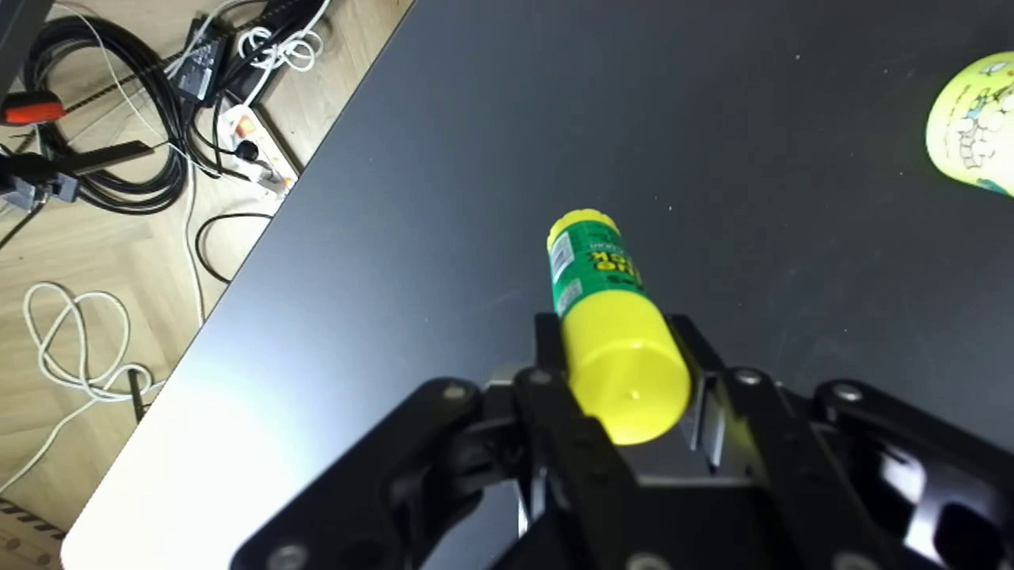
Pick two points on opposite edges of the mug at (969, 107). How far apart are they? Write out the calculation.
Physical size ≈ 7.6 cm
Opposite edges: (969, 65), (969, 184)
Size in pixels = 184 - 65 = 119 px
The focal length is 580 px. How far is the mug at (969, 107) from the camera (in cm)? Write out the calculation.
Depth = focal length * physical size / size in pixels = 580 * 7.6 / 119 = 37.0 cm
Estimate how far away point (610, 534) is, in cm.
7.5
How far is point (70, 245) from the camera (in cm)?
116.8
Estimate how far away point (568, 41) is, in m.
0.364
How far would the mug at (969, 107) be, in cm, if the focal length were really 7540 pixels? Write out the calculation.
Depth = focal length * physical size / size in pixels = 7540 * 7.6 / 119 = 481.5 cm
